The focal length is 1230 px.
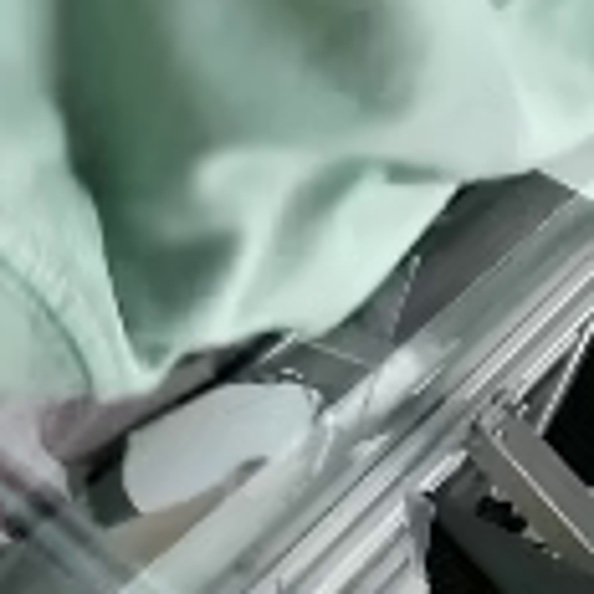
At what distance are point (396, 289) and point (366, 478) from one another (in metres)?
0.11

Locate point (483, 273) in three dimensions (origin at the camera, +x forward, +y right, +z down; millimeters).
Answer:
(475, 70, -8)

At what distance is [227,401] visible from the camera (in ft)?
1.18

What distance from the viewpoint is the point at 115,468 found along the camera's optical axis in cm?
33.0

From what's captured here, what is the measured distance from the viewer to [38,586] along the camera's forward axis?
326mm

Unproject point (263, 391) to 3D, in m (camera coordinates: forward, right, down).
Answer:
(0.372, -0.010, 0.029)

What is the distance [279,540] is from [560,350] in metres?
0.21

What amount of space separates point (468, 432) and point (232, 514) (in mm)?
177

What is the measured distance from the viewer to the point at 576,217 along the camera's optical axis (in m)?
0.56

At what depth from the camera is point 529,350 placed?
1.947 feet

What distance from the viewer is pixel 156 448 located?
1.115 ft

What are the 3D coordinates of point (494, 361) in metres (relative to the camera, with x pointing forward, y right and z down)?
(0.574, 0.089, 0.029)

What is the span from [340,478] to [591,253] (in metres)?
0.22

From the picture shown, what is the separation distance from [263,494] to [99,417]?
10.8 cm

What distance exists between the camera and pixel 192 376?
1.124 ft

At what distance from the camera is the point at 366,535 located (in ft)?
1.62

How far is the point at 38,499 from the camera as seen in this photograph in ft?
1.01

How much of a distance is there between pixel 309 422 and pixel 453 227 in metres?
0.11
